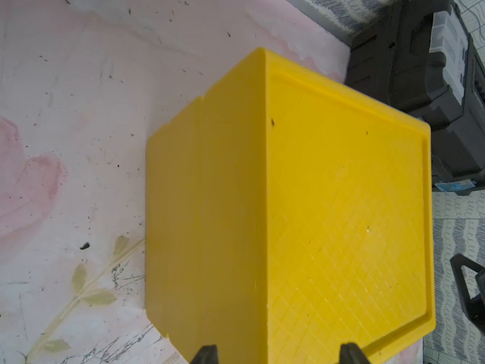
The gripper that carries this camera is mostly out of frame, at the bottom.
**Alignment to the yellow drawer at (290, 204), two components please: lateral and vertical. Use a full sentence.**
Relative to where the gripper currently aims, the yellow drawer at (290, 204) lies 0.6 centimetres to the right and 1.8 centimetres up.

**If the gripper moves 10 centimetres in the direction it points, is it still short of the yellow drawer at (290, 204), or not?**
Nope.

